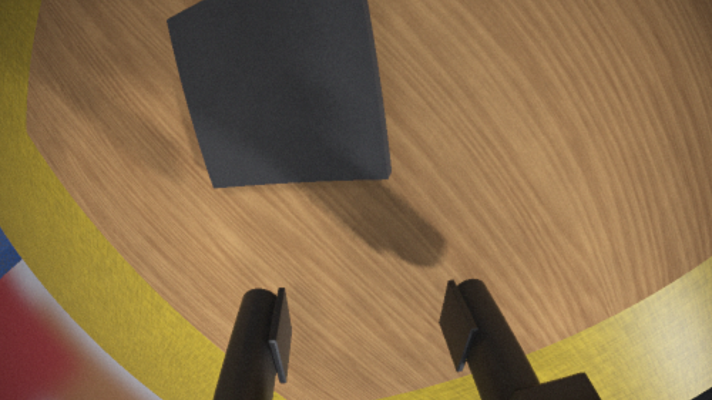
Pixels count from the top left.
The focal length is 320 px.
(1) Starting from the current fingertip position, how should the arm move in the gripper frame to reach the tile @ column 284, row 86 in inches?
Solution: Left: 1.0 inches, up: 2.8 inches, forward: 0.9 inches.
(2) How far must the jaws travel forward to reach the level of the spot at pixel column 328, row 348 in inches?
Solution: 1.5 inches.
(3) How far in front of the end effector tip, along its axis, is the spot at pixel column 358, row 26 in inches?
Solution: 0.5 inches.
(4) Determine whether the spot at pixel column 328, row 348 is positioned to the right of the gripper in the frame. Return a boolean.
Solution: False
